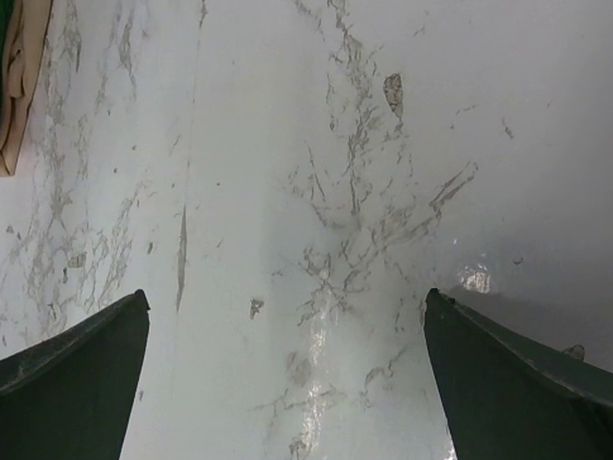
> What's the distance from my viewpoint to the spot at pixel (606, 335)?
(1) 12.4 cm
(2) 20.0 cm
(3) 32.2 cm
(1)
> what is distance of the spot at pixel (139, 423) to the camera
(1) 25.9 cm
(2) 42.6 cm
(1)
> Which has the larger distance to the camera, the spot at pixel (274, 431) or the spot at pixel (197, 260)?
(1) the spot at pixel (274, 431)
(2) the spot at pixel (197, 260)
(2)
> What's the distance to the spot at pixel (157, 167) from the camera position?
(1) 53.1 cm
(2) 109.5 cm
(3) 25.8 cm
(3)
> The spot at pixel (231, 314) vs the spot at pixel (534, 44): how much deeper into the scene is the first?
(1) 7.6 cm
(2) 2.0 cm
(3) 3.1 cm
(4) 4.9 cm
(1)
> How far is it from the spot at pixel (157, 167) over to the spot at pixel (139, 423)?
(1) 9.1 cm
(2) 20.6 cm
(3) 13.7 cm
(3)
